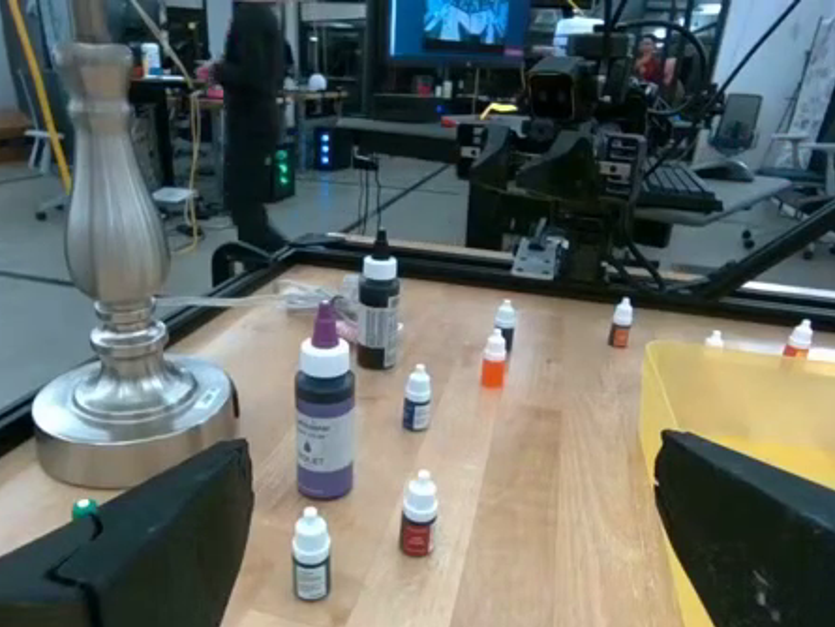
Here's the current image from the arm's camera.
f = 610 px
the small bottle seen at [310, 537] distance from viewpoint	0.28 m
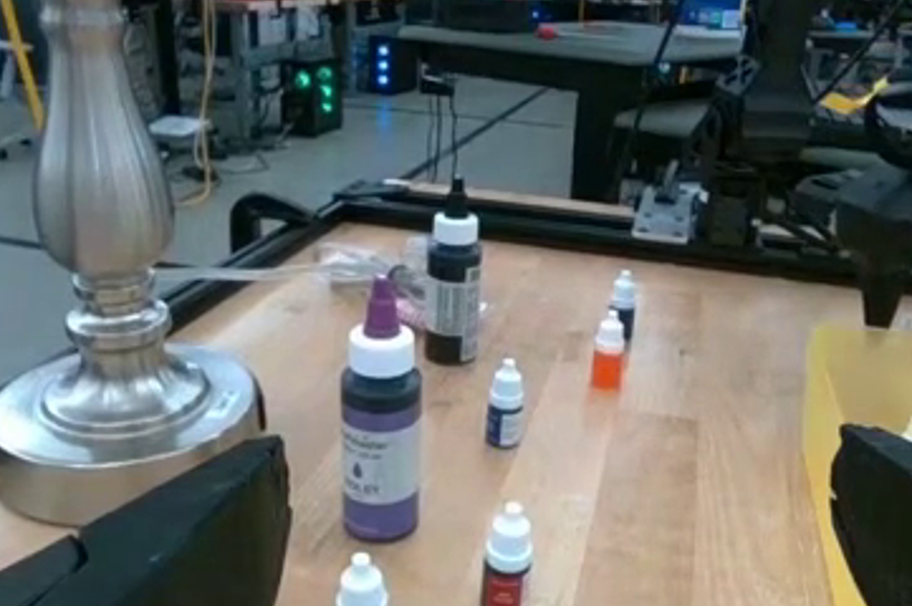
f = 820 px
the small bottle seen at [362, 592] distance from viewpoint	0.28 m
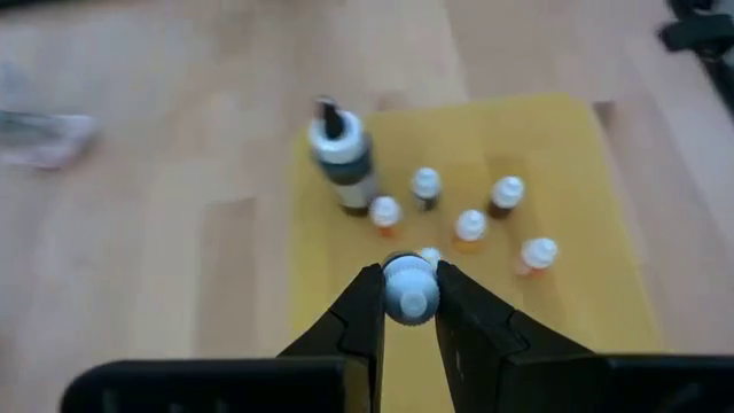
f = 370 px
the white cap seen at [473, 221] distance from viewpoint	0.23 m
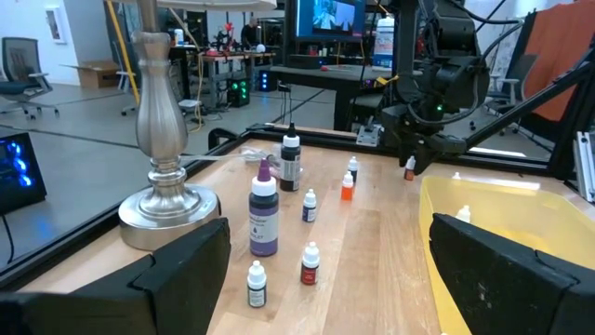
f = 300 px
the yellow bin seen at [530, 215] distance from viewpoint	0.42 m
